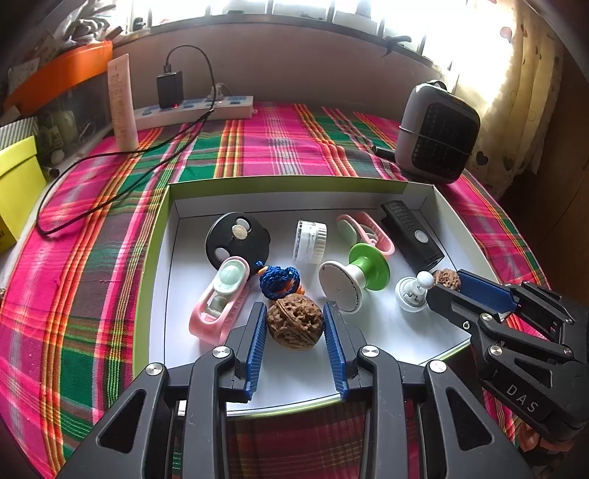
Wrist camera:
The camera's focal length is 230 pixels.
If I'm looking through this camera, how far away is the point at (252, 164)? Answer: From the viewpoint of this photo, the point at (252, 164) is 23.0 cm away.
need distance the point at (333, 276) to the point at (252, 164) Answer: The distance of the point at (333, 276) from the point at (252, 164) is about 16.4 cm.
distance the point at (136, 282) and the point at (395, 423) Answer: Measured point to point, the point at (136, 282) and the point at (395, 423) are 16.4 cm apart.
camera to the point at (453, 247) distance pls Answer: The scene depth at the point at (453, 247) is 17.5 cm.
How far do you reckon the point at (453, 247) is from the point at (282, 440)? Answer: The distance separating the point at (453, 247) and the point at (282, 440) is roughly 20.4 cm.
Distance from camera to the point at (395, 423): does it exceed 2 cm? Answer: yes
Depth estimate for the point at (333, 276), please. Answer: Along the camera's viewing axis, the point at (333, 276) is 12.5 cm out.
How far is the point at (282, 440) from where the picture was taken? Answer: From the lens, the point at (282, 440) is about 8.7 cm away.
